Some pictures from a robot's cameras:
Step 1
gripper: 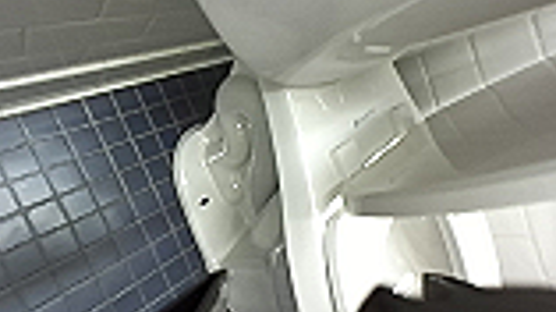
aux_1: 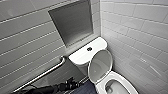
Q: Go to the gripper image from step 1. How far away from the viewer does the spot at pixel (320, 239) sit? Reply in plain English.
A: Roughly 342 mm.
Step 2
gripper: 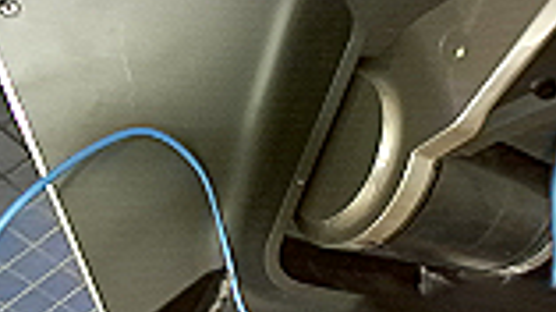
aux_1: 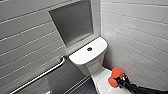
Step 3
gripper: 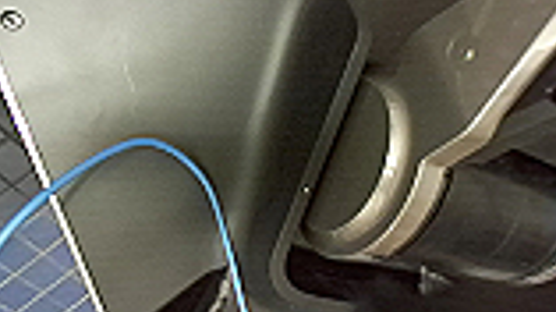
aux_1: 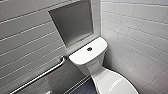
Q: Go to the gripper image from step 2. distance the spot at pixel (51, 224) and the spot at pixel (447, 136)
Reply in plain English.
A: About 552 mm apart.
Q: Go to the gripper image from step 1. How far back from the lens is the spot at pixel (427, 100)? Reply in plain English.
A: I'd say 615 mm.
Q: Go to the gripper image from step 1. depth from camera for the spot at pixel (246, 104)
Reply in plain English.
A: Close to 548 mm.
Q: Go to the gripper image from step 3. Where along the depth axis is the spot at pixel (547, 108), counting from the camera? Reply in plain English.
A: Looks like 128 mm.
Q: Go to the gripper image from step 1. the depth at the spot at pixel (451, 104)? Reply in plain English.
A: It's 589 mm away.
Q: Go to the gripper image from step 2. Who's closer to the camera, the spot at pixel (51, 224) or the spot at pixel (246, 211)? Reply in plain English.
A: Going with the spot at pixel (246, 211).
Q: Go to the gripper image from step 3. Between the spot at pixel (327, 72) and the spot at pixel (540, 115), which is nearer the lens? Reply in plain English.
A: The spot at pixel (540, 115) sits closer.
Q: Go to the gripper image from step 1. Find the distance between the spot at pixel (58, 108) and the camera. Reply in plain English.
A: About 587 mm.
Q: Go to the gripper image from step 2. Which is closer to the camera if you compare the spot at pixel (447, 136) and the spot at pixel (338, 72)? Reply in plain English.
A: Pretty sure it's the spot at pixel (447, 136).
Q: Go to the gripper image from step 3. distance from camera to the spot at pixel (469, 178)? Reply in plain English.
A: Roughly 168 mm.
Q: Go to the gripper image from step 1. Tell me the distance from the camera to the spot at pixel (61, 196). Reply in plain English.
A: 565 mm or so.
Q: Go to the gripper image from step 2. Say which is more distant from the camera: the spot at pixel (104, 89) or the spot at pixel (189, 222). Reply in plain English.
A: The spot at pixel (189, 222) is further.
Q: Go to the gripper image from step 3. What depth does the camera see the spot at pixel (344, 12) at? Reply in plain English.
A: I'd estimate 199 mm.
